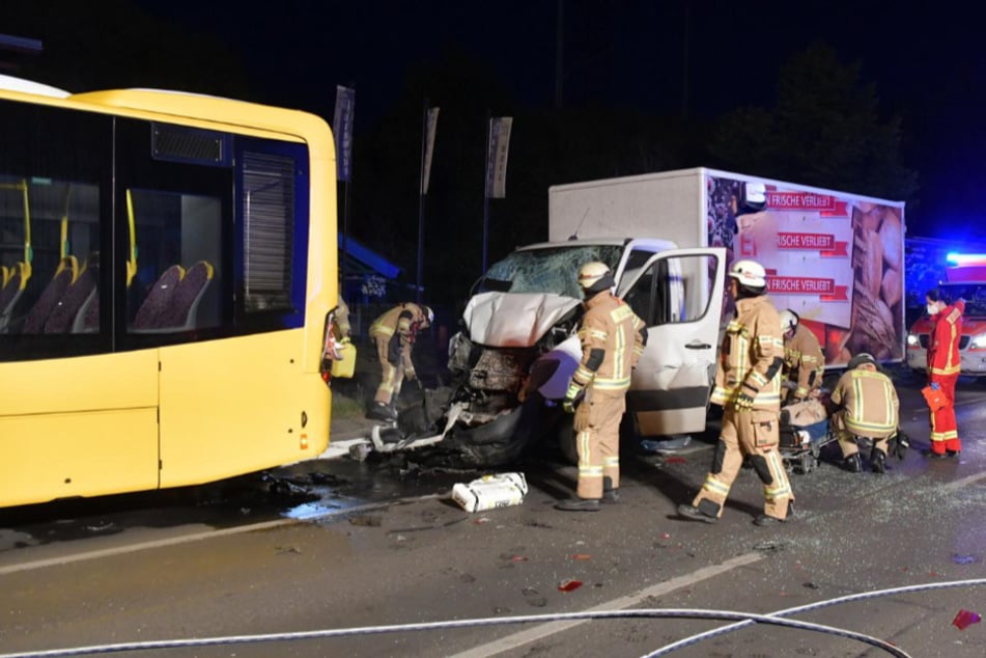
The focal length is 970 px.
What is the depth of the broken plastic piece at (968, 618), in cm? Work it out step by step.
Edge pixels: (953, 625), (978, 613)
Real size ≈ 14.2 cm
Size in the image = √((978 - 953)² + (625 - 613)²) = 28 px
Depth = focal length · real size / size in the image = 970 · 14.2 / 28 = 491.9 cm
